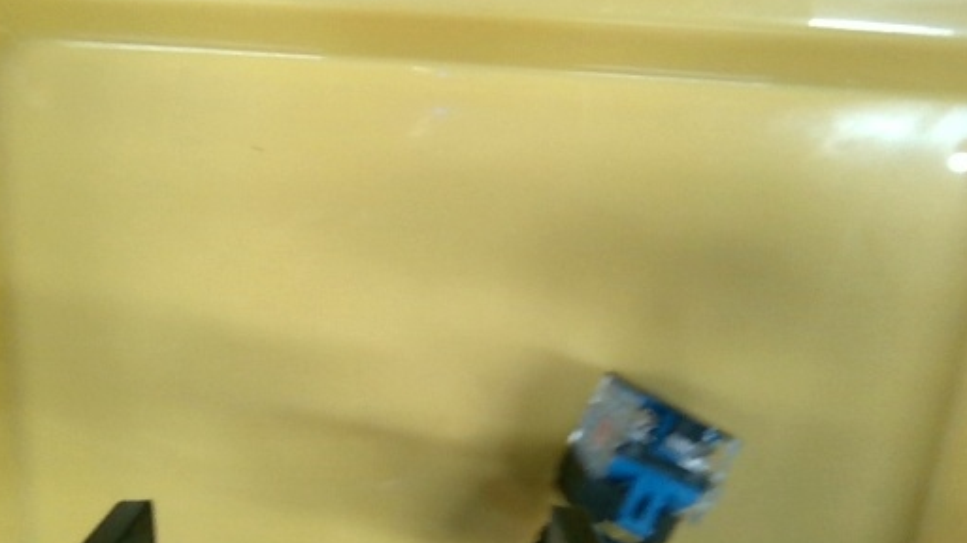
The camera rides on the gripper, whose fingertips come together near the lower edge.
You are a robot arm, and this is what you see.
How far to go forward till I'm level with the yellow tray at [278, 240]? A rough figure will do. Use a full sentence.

The axial distance from the jaws to the yellow tray is 6 cm.

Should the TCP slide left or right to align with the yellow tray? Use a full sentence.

To center on the yellow tray, the arm must translate left.

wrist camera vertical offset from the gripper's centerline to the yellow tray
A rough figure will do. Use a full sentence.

In the tool frame, the up-or-down offset from the tool line to the yellow tray is 6 cm up.

